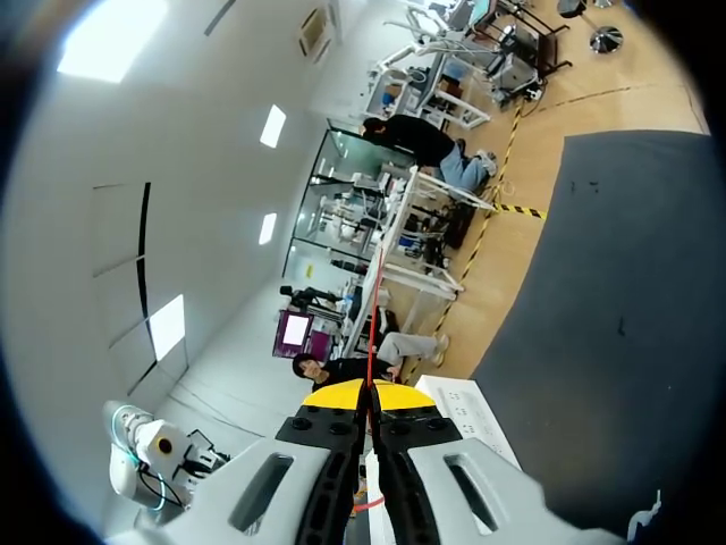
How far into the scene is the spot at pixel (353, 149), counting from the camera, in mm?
5357 millimetres.
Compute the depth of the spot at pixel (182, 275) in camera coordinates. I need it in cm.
207.6 centimetres.
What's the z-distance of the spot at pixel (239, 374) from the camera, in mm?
2824 millimetres.
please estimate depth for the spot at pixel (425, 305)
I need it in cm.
250.2 centimetres.
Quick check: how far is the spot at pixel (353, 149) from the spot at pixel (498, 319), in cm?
543.6 centimetres.
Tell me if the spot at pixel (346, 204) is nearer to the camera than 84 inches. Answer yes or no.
No.
